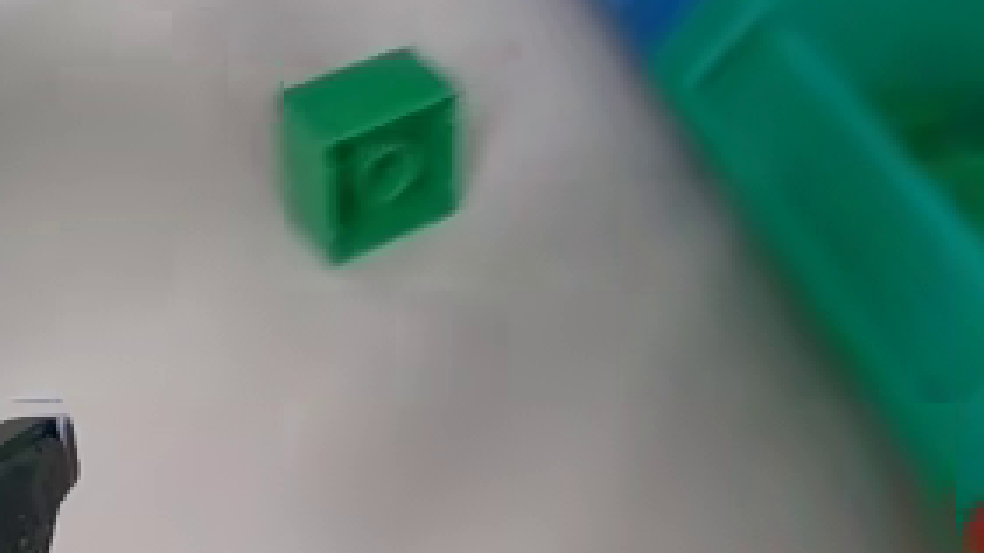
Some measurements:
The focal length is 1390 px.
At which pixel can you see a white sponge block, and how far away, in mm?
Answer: not in this picture
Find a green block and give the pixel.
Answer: (372, 152)
